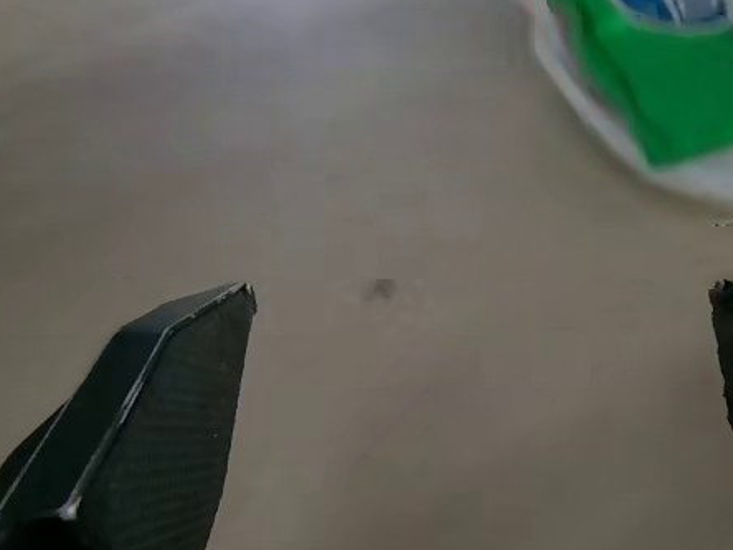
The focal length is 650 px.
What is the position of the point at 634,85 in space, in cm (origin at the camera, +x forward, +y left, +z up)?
(18.1, -7.8, 5.5)

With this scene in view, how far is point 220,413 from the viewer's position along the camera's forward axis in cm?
8.8

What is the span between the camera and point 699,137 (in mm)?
168

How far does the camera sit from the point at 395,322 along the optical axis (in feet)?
0.540

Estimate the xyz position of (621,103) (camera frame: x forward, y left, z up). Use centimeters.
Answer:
(18.5, -7.5, 5.1)

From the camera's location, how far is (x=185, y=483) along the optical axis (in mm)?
76

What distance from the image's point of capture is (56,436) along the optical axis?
2.55 inches

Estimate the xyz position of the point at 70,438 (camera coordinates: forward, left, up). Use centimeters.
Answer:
(6.4, 2.8, -1.5)

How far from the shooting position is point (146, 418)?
0.068 meters

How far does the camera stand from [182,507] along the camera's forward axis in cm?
7.4

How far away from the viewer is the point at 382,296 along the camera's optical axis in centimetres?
17.4

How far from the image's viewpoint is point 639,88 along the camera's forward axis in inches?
7.09

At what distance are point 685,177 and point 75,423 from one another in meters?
0.168

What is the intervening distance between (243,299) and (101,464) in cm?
4.2
